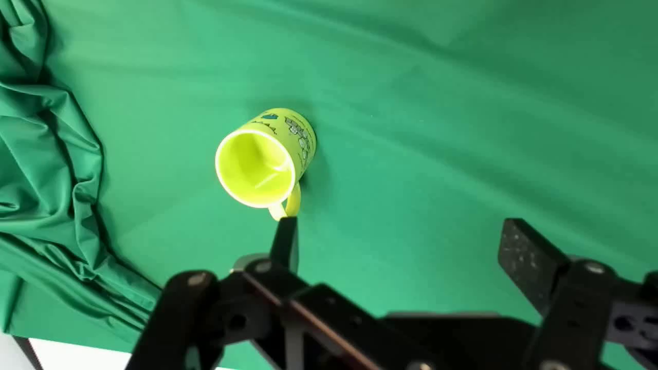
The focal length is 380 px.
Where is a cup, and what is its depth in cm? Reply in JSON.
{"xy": [266, 152], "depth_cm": 47.1}
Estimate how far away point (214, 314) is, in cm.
10.7
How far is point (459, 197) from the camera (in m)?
0.45
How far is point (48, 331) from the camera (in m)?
0.72
